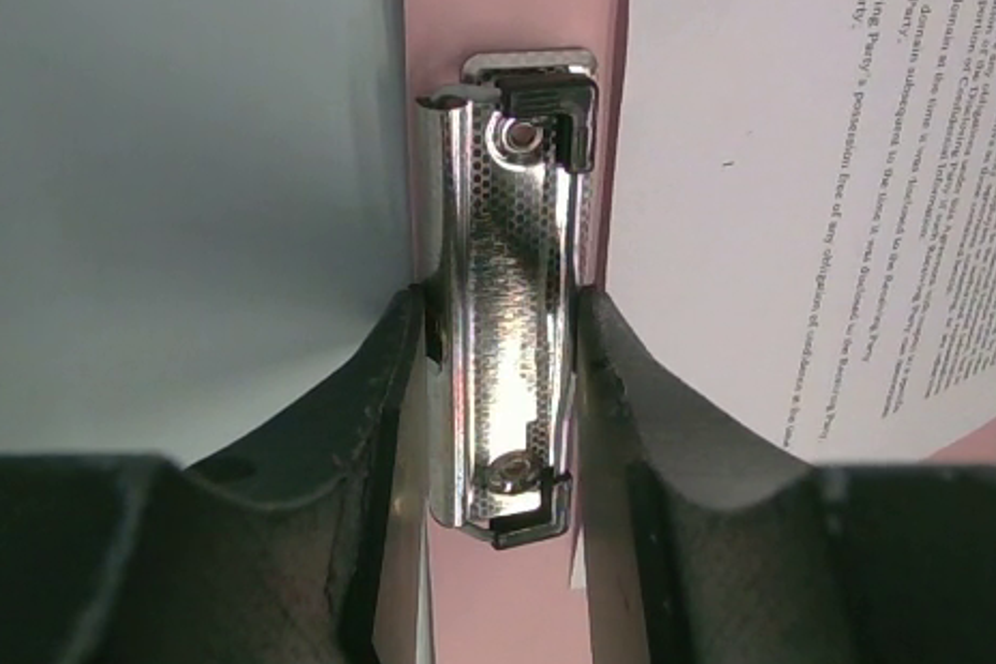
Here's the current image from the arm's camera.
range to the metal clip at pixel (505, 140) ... 5.0 inches
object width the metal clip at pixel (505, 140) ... 1.0 inches
